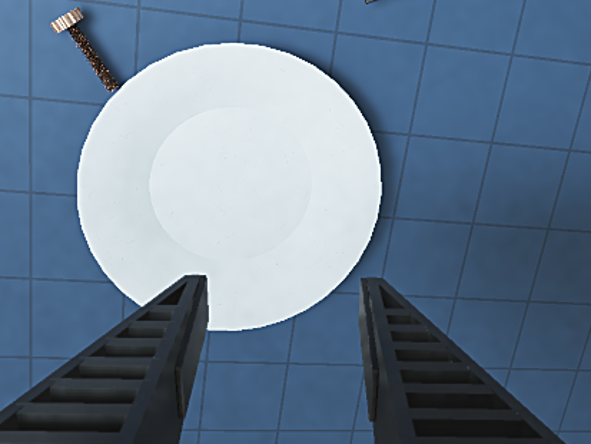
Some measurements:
When the bolt at 85,46 and the spot at pixel 452,145 are compared by distance to the camera, the closer is the bolt at 85,46.
Along the camera's viewing axis, the plate at 231,182 is 34.3 cm out.
The vector from the plate at 231,182 to the bolt at 85,46 has a length of 9.0 cm.
The depth of the spot at pixel 242,341 is 38.1 cm.
The depth of the spot at pixel 286,172 is 34.5 cm.
